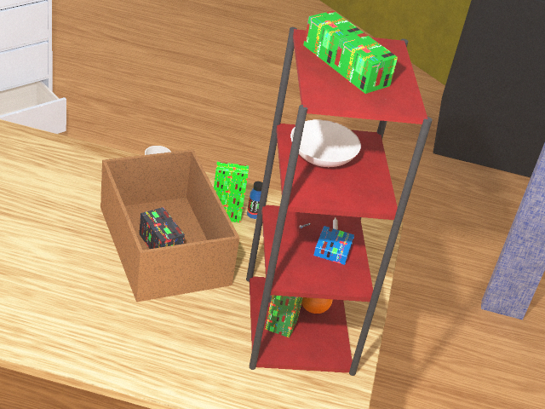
Where along the depth axis is the spot at <415, 50>, counting from the camera in feet? A rough figure will do. Number only.
16
Can you measure the spot at <518, 394> to the bottle seen at <254, 200> in feet? A rough figure will do. Number only.
4
Given the bottle seen at <254, 200> and the bowl seen at <328, 143>, return the one farther from the camera.
bottle
Find the distance between the spot at <444, 295> and the box seen at <159, 229>. In feet, please. A rough figure will do. Number only.
5
is the spot at <326, 196> nearer to camera compared to the spot at <518, 394>
Yes.
